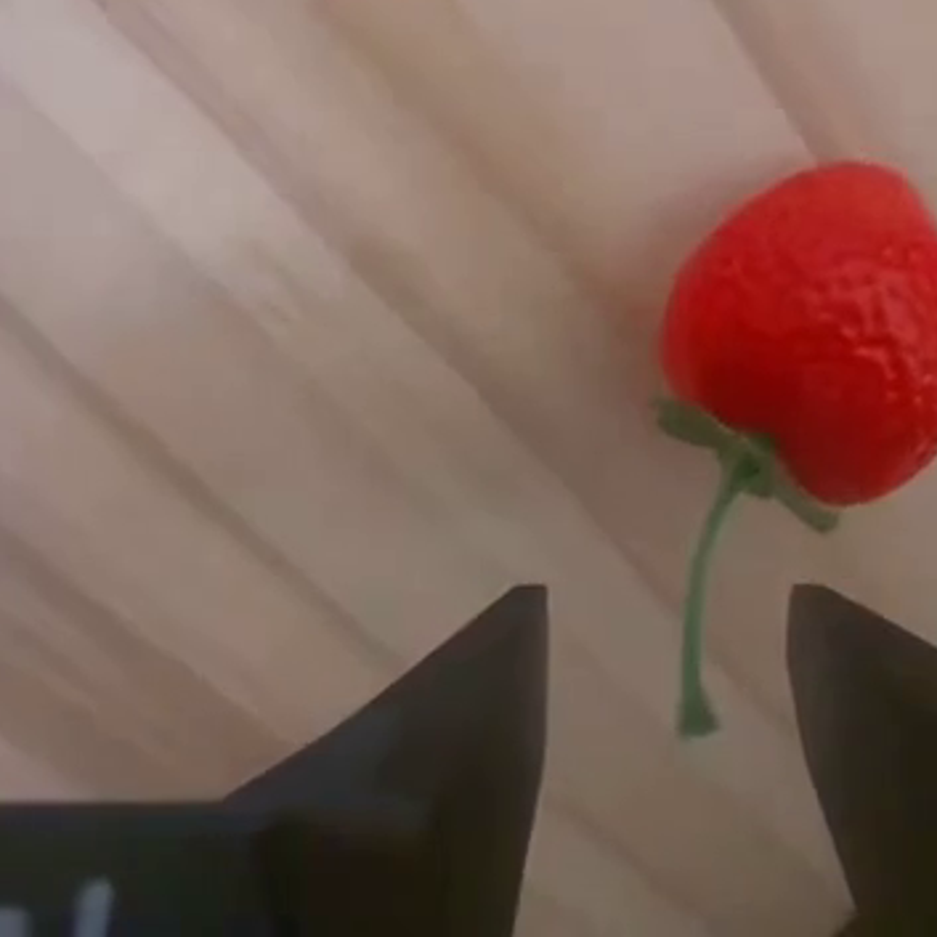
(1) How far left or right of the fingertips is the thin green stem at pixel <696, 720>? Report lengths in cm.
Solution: right by 0.6
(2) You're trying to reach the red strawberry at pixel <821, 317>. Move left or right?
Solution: right
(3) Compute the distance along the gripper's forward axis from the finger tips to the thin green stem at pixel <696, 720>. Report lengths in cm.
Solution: 2.7
